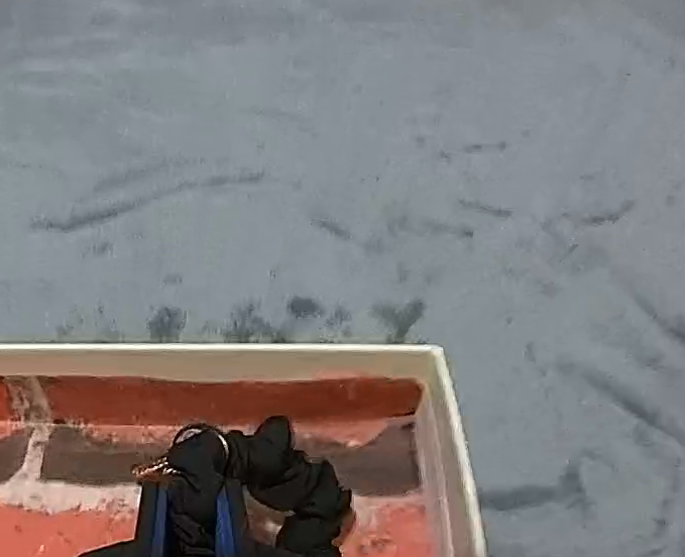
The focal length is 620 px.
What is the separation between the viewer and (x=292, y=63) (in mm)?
360

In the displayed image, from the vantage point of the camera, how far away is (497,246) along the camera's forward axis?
0.26 m

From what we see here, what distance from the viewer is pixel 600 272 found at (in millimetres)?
257

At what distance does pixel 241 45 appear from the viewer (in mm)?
373

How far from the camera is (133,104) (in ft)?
1.03

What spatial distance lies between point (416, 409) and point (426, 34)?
313 mm

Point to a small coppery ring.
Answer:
(154, 467)

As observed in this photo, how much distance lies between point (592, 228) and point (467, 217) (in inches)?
2.52

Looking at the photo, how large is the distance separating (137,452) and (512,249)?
17.1cm

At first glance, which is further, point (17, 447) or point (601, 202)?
point (601, 202)

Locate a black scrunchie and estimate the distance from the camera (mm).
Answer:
(305,504), 131 mm

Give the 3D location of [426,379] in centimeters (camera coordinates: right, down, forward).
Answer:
(2.4, 2.8, 17.3)

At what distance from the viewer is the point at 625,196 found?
301 millimetres

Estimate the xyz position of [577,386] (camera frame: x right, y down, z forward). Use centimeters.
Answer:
(8.6, 3.6, 21.2)

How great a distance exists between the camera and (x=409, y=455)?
0.589 feet

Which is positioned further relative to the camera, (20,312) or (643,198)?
(643,198)

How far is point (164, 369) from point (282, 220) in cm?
10.2

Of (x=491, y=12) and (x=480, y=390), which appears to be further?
(x=491, y=12)

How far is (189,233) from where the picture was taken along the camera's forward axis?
243 millimetres
